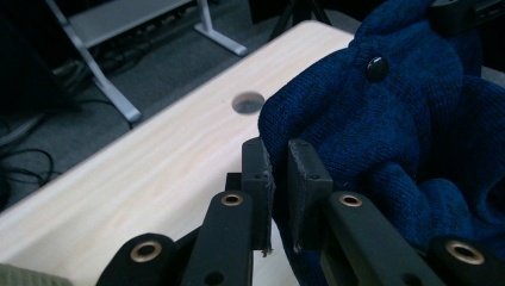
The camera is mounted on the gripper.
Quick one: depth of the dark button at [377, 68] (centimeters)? 11.3cm.
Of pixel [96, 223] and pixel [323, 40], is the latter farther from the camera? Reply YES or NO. YES.
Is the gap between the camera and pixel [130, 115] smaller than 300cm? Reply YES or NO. YES.
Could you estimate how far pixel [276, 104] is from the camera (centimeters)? 9.4cm.
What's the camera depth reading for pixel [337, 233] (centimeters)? 6.2cm.
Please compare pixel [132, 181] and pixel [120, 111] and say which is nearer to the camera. Pixel [132, 181].
